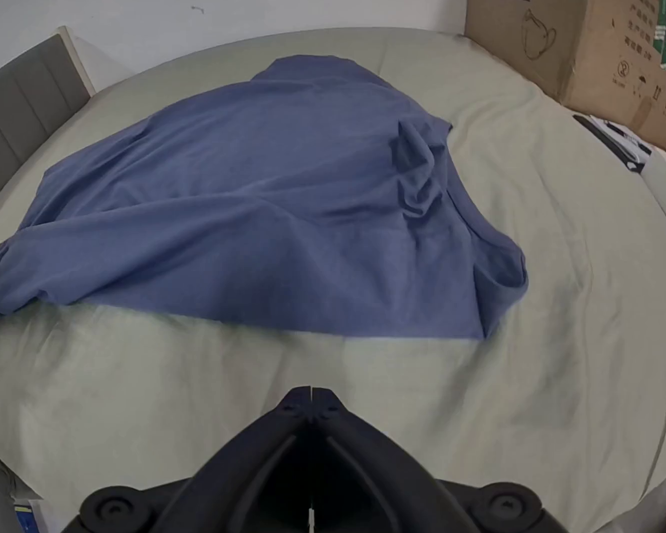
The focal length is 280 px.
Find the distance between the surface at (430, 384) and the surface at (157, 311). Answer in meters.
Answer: About 0.195 m apart.
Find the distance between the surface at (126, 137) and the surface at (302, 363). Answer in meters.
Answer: About 0.438 m apart.
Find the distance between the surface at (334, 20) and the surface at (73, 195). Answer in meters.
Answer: About 0.933 m apart.
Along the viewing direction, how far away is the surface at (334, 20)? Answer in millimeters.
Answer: The depth is 728 mm.
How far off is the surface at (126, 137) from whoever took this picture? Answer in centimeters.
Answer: It's 33.9 cm away.
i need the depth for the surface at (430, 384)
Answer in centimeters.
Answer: It's 15.0 cm away.
